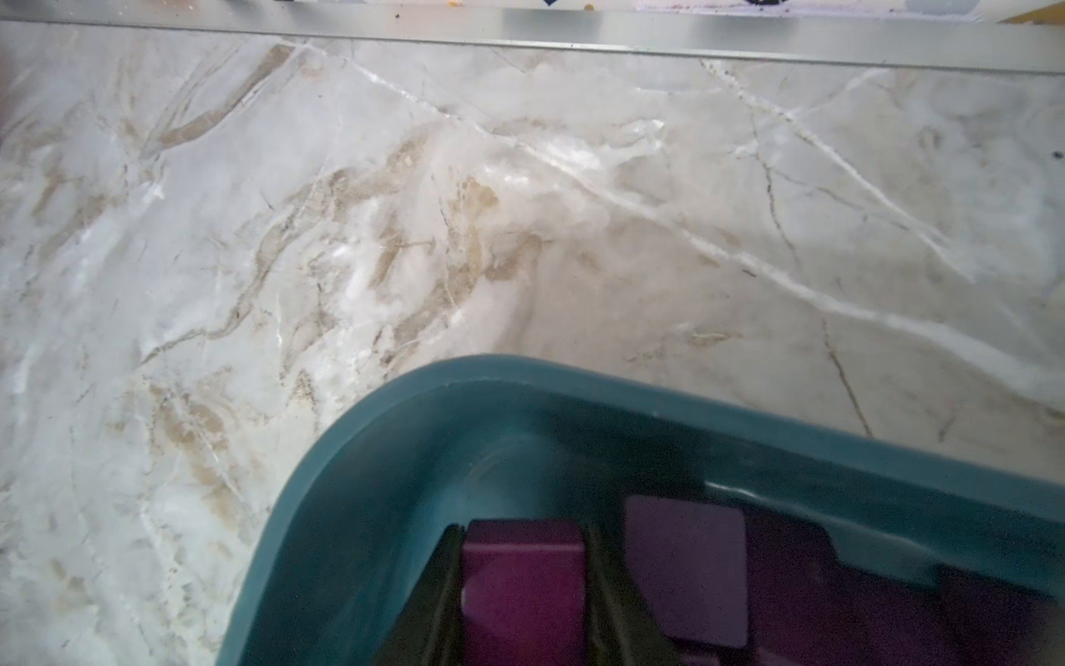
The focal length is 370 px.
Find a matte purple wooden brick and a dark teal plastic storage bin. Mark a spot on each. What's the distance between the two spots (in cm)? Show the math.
Matte purple wooden brick: at (523, 558), depth ~ 8.3 cm
Dark teal plastic storage bin: at (563, 447), depth ~ 13.0 cm
Difference in the image plane ~ 1.7 cm
Depth difference = 13.0 - 8.3 = 4.7 cm
Straight-line distance = sqrt(difference in the image plane**2 + depth difference**2) = sqrt(1.7**2 + 4.7**2) = 5.0 cm
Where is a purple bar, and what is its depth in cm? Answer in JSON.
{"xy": [900, 611], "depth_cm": 10.3}
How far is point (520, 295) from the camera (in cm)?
15.0
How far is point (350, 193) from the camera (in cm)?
17.2
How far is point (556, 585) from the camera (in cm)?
8.3
